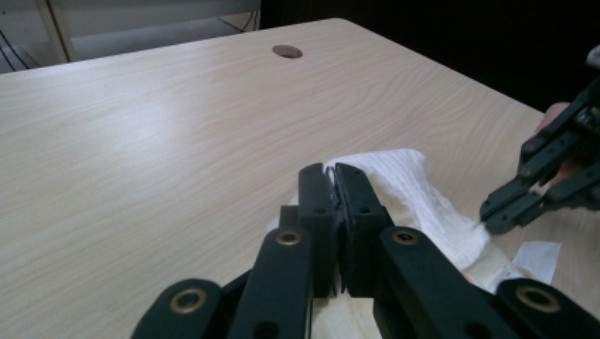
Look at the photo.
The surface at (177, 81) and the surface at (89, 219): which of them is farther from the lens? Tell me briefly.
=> Looks like the surface at (177, 81).
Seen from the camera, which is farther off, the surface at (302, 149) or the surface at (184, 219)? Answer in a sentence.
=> The surface at (302, 149) is further away.
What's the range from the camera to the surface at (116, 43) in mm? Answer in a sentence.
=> That's 1534 millimeters.
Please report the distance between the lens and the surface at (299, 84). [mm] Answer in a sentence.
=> It's about 417 millimeters away.
